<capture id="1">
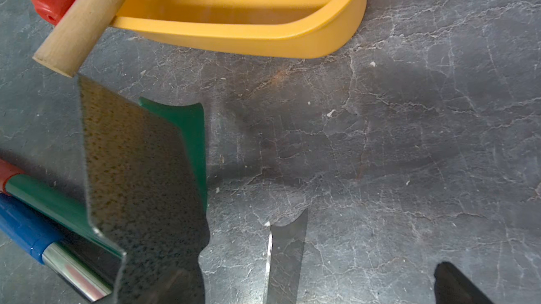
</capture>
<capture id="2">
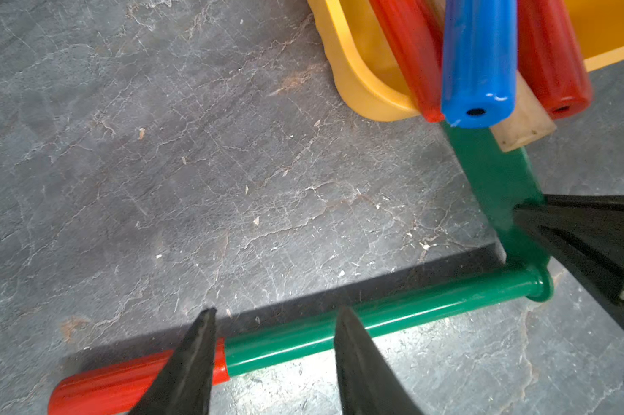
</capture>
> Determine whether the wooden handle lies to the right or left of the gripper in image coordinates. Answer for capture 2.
Right
